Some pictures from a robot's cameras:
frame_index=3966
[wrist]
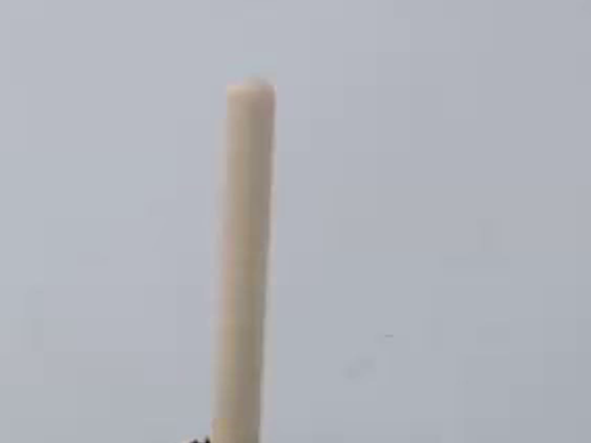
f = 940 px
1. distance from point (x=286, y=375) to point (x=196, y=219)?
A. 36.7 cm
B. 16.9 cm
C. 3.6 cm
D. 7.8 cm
D. 7.8 cm
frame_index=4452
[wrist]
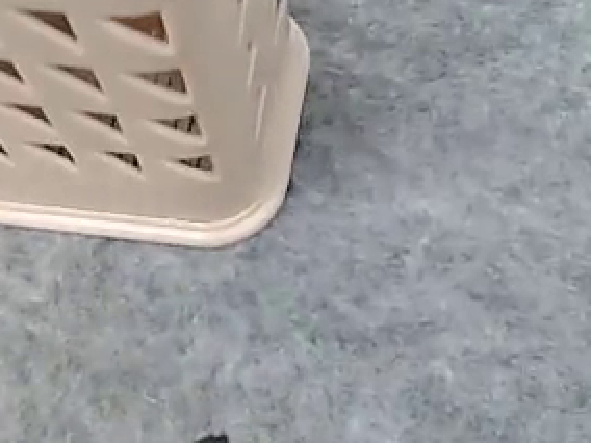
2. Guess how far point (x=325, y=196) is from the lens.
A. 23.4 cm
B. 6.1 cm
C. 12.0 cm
A. 23.4 cm
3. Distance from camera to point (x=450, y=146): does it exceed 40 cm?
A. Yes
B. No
B. No
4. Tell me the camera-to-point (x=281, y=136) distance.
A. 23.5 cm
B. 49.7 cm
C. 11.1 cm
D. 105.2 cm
A. 23.5 cm
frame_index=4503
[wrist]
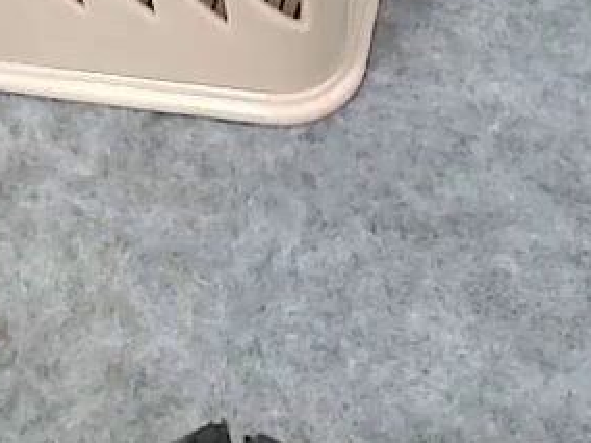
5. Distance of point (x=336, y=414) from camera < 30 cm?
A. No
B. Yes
B. Yes
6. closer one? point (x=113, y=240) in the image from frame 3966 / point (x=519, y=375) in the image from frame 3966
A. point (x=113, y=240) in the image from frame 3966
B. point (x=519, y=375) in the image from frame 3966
B. point (x=519, y=375) in the image from frame 3966
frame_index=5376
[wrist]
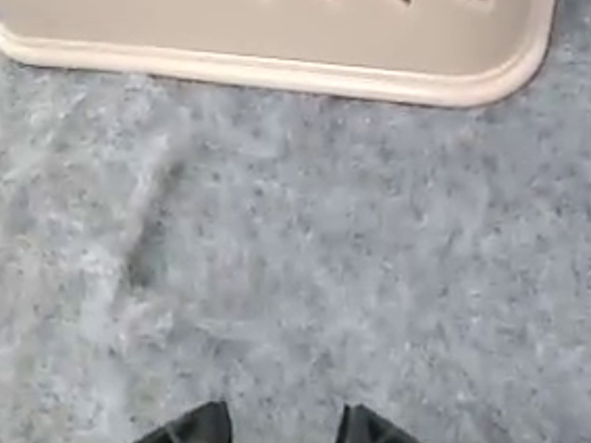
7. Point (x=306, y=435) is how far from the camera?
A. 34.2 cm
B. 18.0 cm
B. 18.0 cm
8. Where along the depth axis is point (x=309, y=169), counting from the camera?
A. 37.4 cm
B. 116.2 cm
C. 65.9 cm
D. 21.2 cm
D. 21.2 cm
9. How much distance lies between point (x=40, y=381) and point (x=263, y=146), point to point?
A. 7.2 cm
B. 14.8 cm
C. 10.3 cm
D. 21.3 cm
A. 7.2 cm
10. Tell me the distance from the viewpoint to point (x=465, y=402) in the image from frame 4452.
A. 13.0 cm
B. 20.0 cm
B. 20.0 cm
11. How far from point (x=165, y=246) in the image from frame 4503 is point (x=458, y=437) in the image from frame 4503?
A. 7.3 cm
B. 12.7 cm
A. 7.3 cm
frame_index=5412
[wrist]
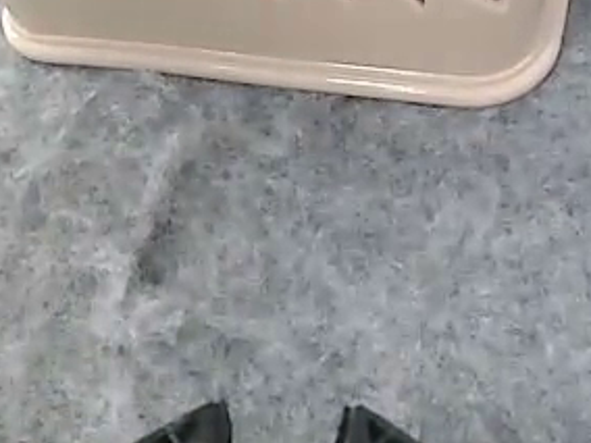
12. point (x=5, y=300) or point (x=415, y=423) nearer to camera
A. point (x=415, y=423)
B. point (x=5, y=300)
A. point (x=415, y=423)
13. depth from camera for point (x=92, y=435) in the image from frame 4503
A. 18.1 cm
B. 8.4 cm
A. 18.1 cm
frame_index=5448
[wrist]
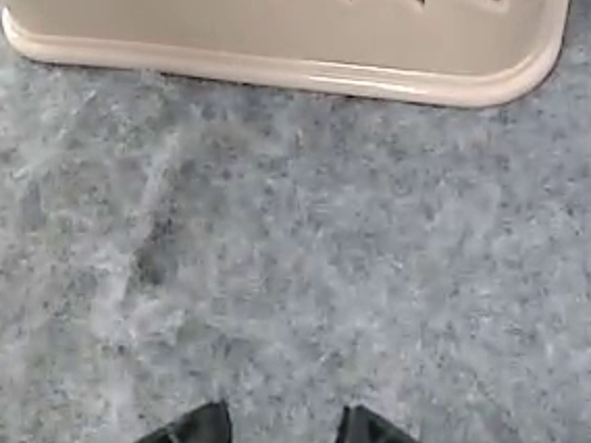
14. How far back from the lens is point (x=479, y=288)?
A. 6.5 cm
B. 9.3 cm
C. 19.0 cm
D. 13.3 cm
C. 19.0 cm
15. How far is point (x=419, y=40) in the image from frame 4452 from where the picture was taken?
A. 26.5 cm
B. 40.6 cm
A. 26.5 cm
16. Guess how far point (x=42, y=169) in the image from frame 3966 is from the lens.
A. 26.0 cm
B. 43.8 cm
B. 43.8 cm
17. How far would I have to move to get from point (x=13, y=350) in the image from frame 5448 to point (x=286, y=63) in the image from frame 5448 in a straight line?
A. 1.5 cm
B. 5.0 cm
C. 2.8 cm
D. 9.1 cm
D. 9.1 cm
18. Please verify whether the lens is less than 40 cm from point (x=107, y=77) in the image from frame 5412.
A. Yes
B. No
A. Yes
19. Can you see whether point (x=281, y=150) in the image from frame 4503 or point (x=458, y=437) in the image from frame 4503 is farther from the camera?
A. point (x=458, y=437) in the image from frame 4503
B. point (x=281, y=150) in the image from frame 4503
B. point (x=281, y=150) in the image from frame 4503
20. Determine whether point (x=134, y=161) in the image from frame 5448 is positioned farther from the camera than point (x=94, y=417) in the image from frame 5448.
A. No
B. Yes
B. Yes
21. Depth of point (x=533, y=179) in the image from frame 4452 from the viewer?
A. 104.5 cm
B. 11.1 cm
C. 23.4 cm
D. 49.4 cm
C. 23.4 cm
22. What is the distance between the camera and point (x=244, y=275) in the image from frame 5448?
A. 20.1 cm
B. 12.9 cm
A. 20.1 cm
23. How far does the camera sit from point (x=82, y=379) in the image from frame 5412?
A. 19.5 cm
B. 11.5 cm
A. 19.5 cm
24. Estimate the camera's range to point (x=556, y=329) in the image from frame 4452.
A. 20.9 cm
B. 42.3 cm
A. 20.9 cm
